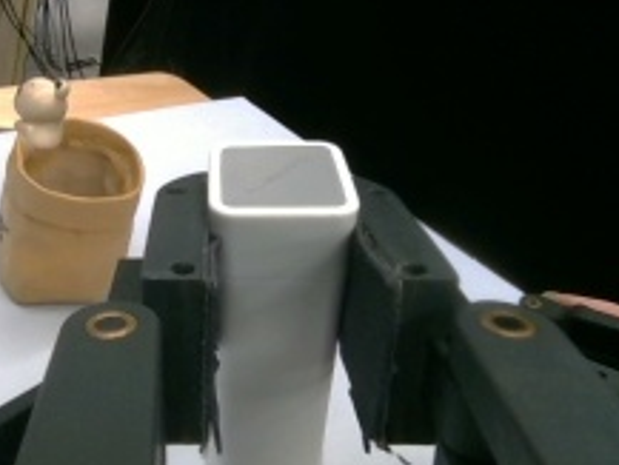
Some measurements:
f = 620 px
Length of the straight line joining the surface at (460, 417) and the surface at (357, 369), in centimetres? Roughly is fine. My estimate is 2 centimetres.
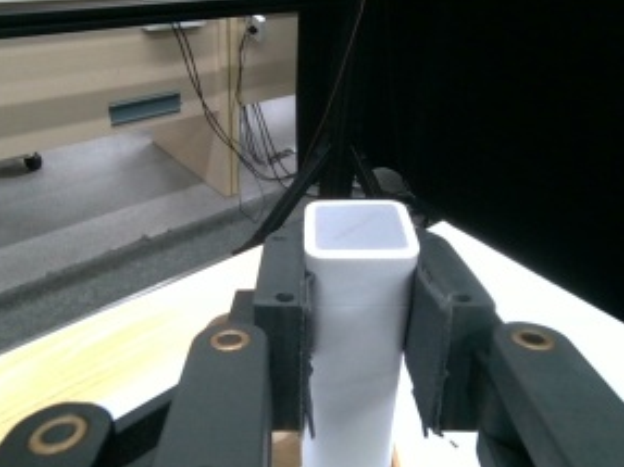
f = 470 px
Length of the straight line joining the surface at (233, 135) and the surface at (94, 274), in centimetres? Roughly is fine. My estimate is 59 centimetres.
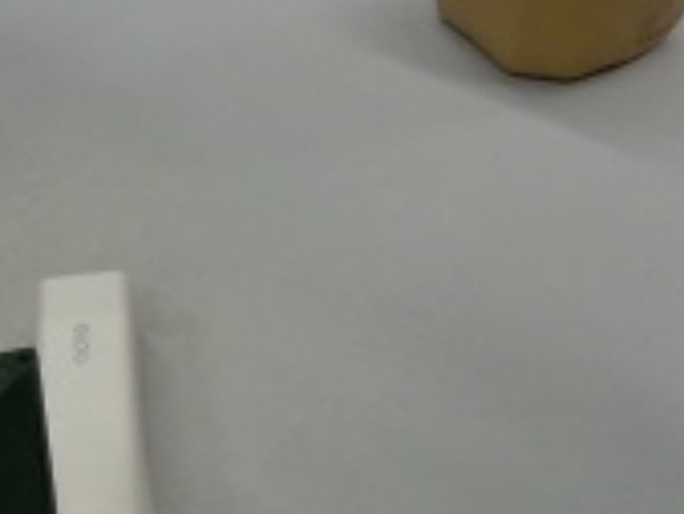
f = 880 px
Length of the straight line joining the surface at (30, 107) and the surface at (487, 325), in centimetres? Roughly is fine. My estimate is 15 centimetres.
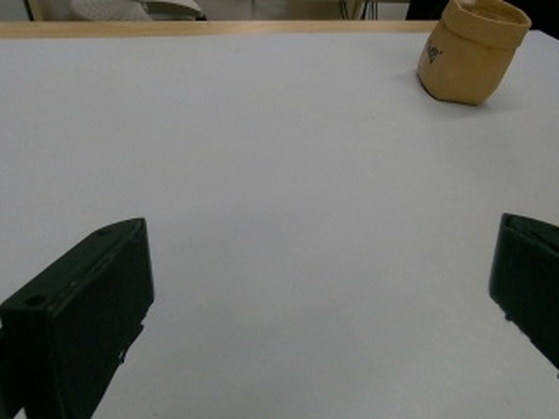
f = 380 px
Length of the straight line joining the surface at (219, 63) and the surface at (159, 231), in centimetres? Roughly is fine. My estimate is 21 centimetres.
